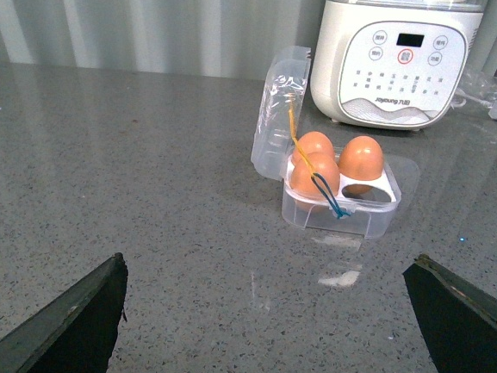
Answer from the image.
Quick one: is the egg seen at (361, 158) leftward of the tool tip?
No.

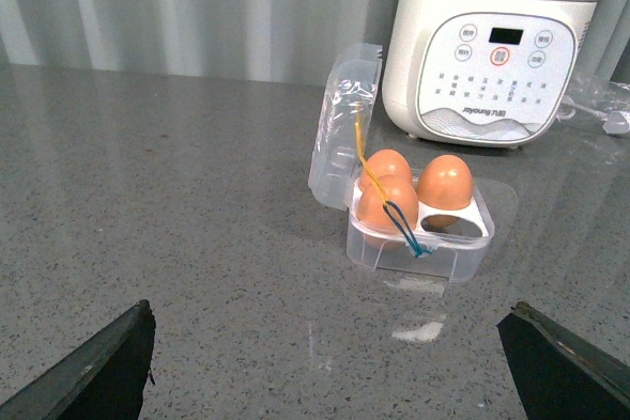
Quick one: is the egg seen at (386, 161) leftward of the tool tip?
No.

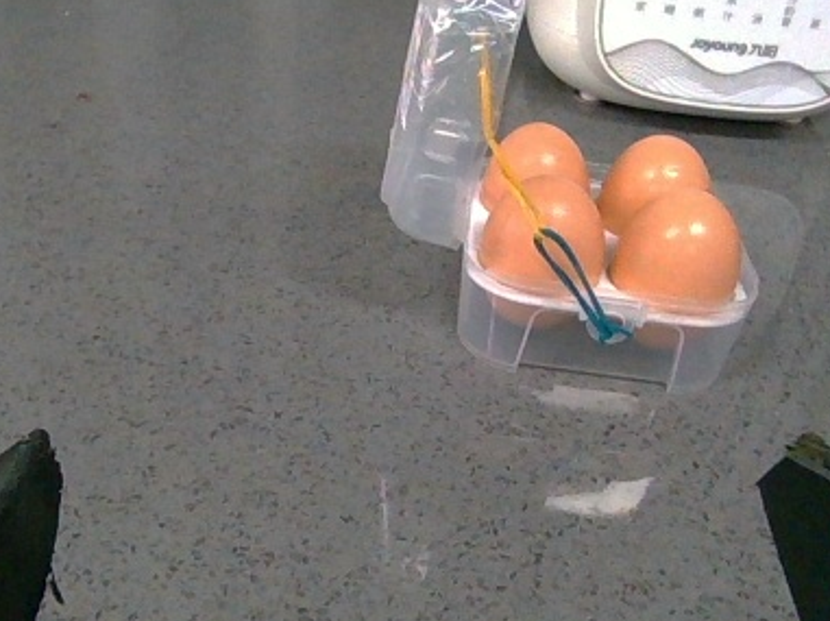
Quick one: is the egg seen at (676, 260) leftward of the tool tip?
No.

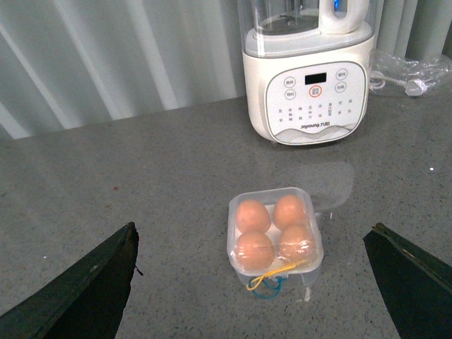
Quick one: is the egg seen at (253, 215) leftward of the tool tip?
No.

